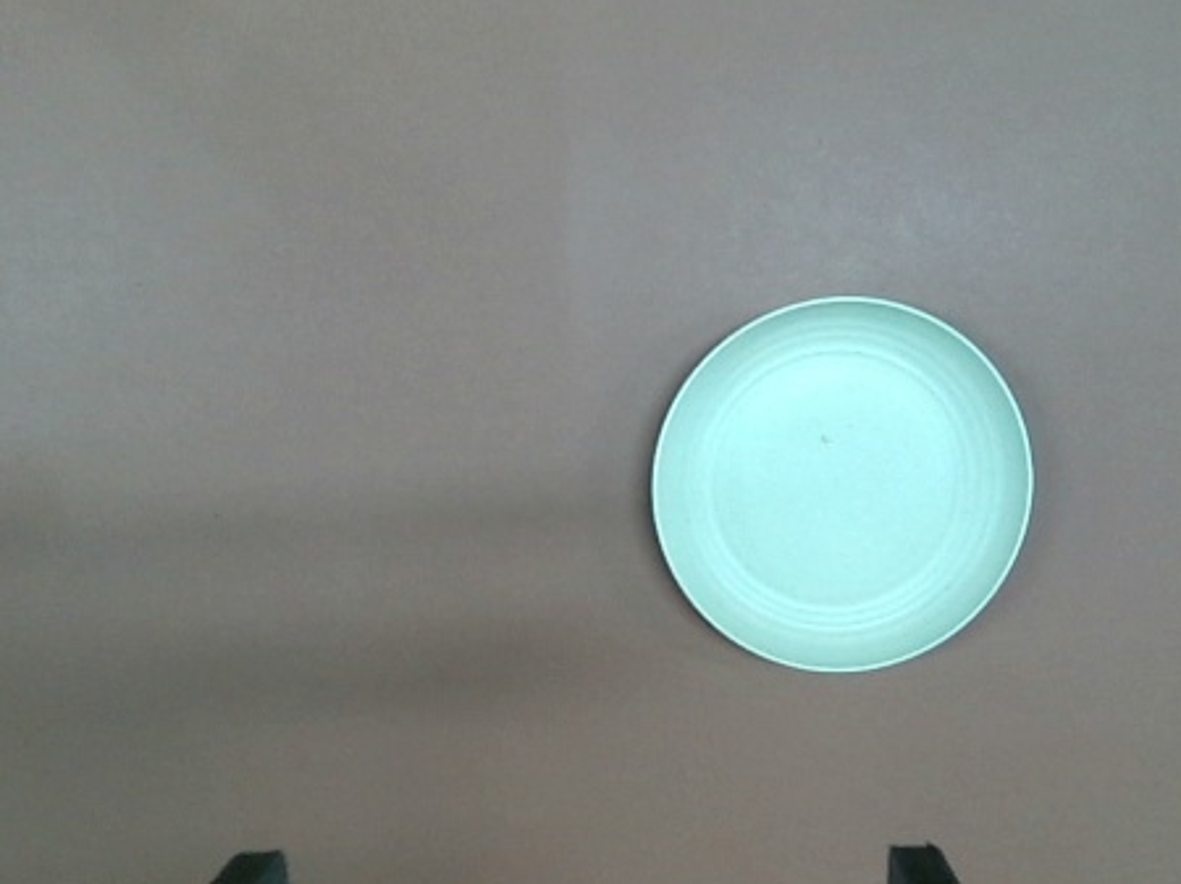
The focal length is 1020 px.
1. Determine the physical width of the mint green plate. In cm, please.
About 22.2 cm.
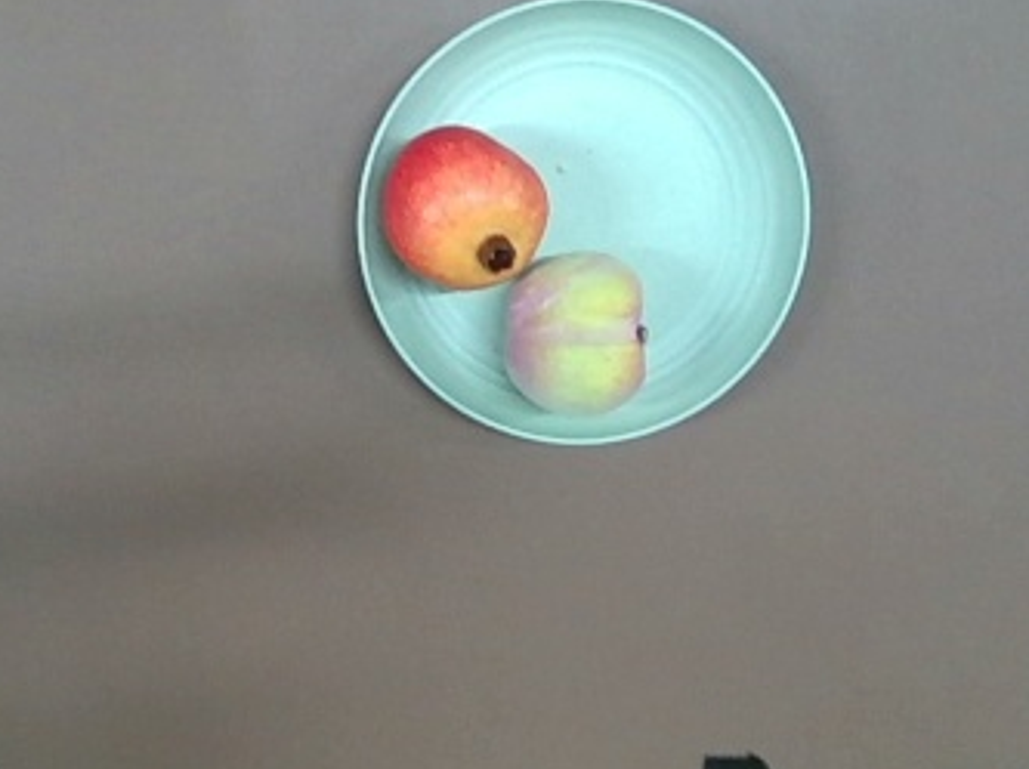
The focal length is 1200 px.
2. Determine the physical width of the red fruit. In cm, please.
About 7.6 cm.
